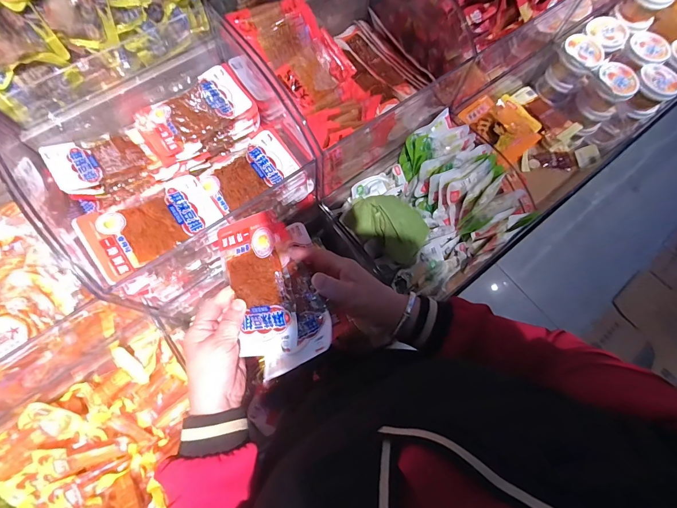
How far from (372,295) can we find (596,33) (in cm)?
79.1

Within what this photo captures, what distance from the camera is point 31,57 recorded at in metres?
0.383

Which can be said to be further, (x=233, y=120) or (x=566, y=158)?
(x=566, y=158)

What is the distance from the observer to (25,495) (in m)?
0.458

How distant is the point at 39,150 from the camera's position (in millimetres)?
442

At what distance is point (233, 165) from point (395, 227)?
0.254m

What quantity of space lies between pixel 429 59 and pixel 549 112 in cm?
33.0

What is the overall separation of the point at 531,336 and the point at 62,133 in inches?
25.46

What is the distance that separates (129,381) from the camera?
49.0 centimetres

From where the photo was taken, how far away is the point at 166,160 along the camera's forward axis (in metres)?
0.477

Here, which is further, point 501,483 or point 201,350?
point 201,350

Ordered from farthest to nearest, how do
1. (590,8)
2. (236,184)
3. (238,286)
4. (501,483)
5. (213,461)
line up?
(590,8) > (236,184) > (238,286) > (213,461) > (501,483)

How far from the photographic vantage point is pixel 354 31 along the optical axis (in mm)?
602

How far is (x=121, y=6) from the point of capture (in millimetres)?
391

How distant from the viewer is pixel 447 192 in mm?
560

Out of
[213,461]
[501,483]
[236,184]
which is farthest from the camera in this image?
[236,184]

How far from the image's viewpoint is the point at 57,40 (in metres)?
0.377

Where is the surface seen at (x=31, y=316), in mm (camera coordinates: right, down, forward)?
(-371, 76, 399)

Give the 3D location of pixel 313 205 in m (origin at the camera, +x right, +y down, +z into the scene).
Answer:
(-0.042, -0.081, 0.550)

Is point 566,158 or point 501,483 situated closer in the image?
point 501,483

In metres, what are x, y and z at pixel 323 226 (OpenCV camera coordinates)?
(-0.027, -0.051, 0.605)

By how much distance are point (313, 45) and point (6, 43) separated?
352mm

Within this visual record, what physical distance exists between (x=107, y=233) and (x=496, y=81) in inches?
29.01
